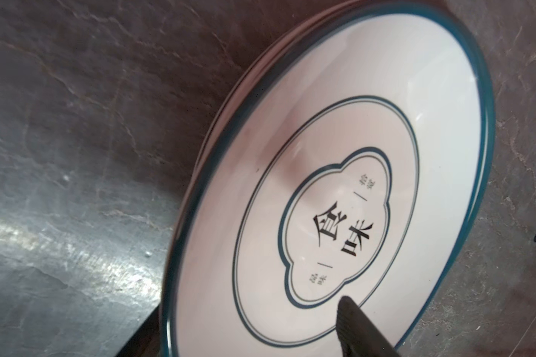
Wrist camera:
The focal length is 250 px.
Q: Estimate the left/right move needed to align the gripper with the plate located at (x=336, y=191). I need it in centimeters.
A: Right by 4.1 centimeters
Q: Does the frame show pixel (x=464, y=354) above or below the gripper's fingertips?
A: Below
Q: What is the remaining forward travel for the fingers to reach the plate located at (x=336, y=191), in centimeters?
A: Around 5.0 centimeters
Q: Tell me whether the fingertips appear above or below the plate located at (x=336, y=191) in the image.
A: Below
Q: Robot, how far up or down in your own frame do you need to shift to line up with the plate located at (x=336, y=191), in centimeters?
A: Up by 1.8 centimeters
